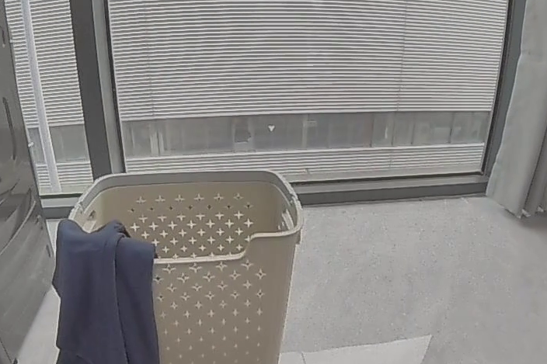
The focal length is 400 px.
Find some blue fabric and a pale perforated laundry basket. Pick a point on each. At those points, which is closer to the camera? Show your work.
Blue fabric: at (103, 270), depth ≈ 55.4 cm
Pale perforated laundry basket: at (228, 229), depth ≈ 84.5 cm
Comparison: 55.4 < 84.5
Closer: blue fabric
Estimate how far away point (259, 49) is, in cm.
126.1
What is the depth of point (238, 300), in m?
0.634
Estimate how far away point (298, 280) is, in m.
1.025
